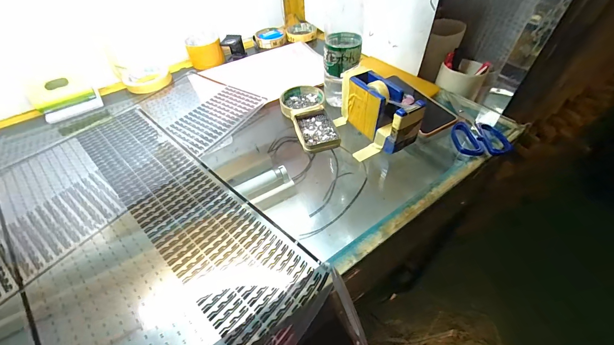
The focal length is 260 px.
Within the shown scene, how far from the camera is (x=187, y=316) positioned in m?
0.27

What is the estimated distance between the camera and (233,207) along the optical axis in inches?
13.76

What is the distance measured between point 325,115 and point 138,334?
1.267 feet

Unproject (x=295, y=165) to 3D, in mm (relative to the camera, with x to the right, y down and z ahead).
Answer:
(-29, -17, 675)

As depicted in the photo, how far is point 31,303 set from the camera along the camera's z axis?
28.0cm

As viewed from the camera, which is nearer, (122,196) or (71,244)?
(71,244)

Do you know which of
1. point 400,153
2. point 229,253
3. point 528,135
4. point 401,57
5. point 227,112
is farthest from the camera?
point 528,135

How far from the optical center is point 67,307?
27.7 centimetres

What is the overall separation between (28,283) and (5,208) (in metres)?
0.15

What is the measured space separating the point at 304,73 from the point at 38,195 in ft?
1.69

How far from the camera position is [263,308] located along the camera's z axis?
0.868 ft

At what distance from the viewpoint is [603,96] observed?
0.85 m

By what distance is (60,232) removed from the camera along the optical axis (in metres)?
0.34

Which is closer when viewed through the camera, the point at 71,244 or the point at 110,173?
the point at 71,244

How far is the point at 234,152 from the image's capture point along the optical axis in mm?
677

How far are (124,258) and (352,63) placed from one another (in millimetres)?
421

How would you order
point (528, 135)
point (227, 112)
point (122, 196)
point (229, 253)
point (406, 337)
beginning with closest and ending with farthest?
point (229, 253) → point (122, 196) → point (227, 112) → point (528, 135) → point (406, 337)

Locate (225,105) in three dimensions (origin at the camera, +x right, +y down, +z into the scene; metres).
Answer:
(-0.157, -0.129, 0.509)

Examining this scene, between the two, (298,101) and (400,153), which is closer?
(298,101)

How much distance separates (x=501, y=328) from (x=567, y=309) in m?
0.21

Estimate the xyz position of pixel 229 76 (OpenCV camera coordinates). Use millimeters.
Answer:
(-179, -223, 613)

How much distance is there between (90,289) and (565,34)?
720 mm

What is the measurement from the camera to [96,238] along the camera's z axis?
0.33 meters
